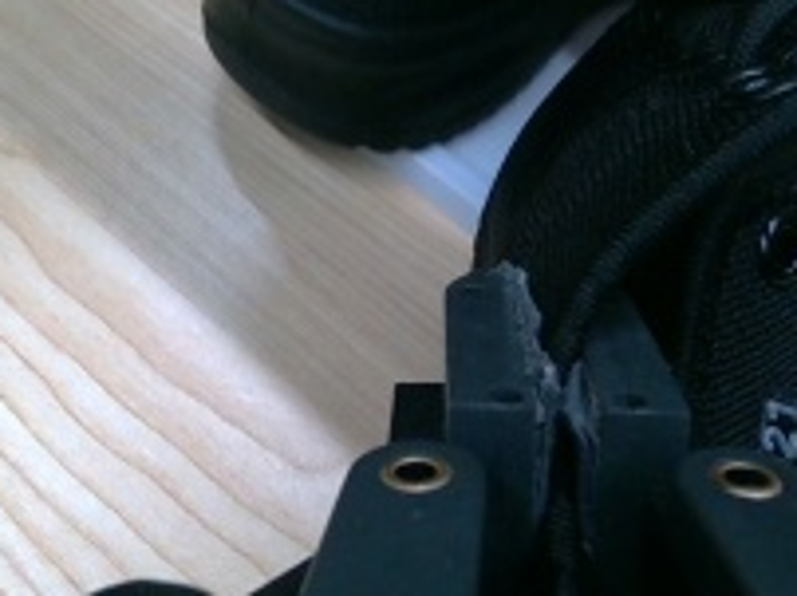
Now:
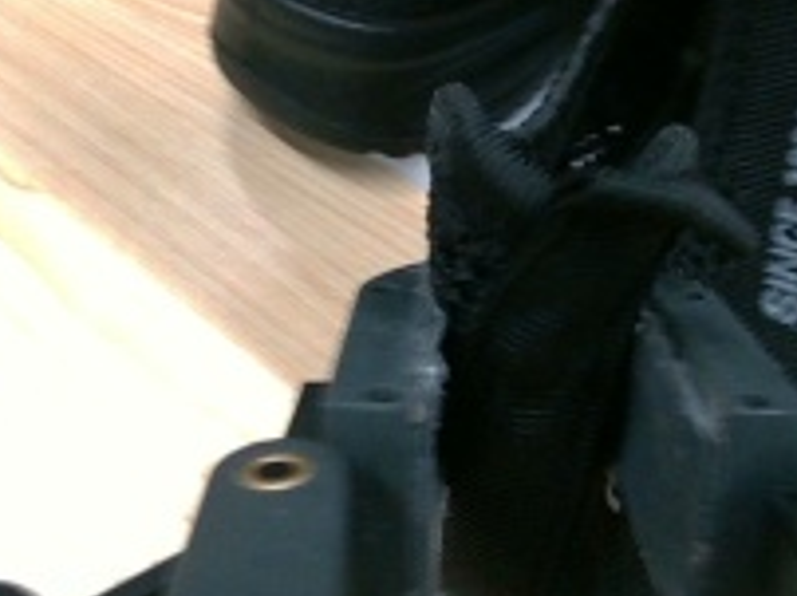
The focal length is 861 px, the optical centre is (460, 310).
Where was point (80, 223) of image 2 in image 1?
[65, 193]
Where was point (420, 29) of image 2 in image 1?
[416, 37]
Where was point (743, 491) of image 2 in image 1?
on the gripper
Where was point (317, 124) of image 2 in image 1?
[308, 118]
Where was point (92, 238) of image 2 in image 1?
[78, 210]
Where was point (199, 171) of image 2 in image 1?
[184, 147]
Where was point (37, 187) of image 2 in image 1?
[21, 153]
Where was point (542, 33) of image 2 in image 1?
[529, 41]
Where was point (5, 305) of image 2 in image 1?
out of view
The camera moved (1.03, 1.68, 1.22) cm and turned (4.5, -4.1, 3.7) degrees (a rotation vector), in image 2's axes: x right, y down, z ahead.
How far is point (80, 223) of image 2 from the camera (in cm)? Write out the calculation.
Same point in image 1: (65, 193)
Lens distortion: small
Corrected for the turn = (65, 193) rotated by (-4.5, 4.1, -3.7) degrees = (135, 286)
Shift in y = 286 - 223 = 63 px
Pixels from centre = 286 - 310 = -24 px
Depth = (focal length × move down - pixels from centre × move ahead) / shift = (861 × 1.68 - (-24) × 1.22) / 63 = (1446.48 - (-29.28)) / 63 = 1475.76 / 63 = 23.4 cm
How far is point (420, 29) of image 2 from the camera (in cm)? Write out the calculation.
Same point in image 1: (416, 37)
Lens distortion: small
Corrected for the turn = (416, 37) rotated by (-4.5, 4.1, -3.7) degrees = (463, 111)
Shift in y = 111 - 29 = 82 px
Pixels from centre = 111 - 310 = -199 px
Depth = (focal length × move down - pixels from centre × move ahead) / shift = (861 × 1.68 - (-199) × 1.22) / 82 = (1446.48 - (-242.78)) / 82 = 1689.26 / 82 = 20.6 cm
